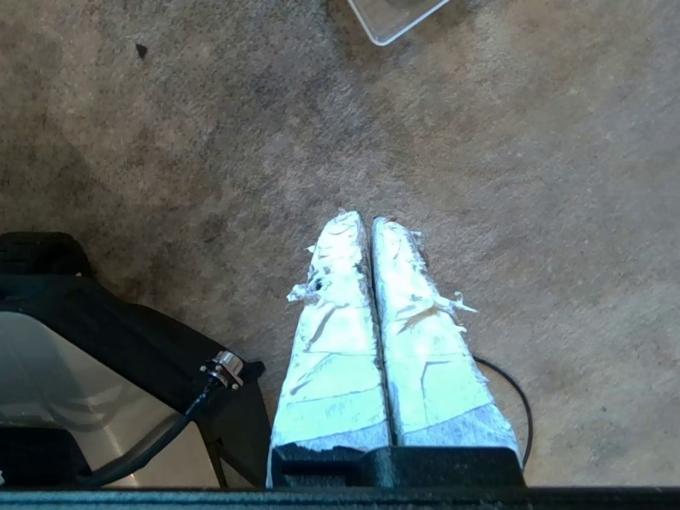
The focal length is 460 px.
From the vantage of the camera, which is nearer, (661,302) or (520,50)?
(520,50)

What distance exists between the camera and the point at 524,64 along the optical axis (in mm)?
492

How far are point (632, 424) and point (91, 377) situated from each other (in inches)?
26.95

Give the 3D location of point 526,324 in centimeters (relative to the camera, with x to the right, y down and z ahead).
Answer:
(23.4, 8.8, 57.7)

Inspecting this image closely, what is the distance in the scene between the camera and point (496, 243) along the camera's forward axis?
1.791 feet

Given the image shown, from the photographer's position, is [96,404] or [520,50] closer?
[96,404]

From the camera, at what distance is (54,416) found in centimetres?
34.1

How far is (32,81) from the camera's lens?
494mm

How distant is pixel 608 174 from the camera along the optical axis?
527 mm

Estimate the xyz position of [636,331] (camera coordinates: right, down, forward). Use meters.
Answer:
(0.382, 0.098, 0.593)

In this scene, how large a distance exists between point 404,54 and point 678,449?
2.182ft

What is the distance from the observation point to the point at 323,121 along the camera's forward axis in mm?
506

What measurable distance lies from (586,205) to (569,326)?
0.507ft

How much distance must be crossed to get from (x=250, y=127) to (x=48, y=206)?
0.261 meters

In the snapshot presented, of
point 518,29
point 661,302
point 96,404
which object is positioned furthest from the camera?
point 661,302

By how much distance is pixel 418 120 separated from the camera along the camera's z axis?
50.6cm

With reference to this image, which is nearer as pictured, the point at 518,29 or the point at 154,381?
the point at 154,381

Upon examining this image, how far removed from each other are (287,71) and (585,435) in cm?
62.4

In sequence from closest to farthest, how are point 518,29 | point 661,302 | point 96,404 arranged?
point 96,404 < point 518,29 < point 661,302

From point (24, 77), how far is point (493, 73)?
1.681ft

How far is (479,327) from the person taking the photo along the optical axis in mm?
576

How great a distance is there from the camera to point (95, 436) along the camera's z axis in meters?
0.346

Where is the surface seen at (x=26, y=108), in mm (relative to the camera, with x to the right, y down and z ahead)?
(-351, -165, 501)
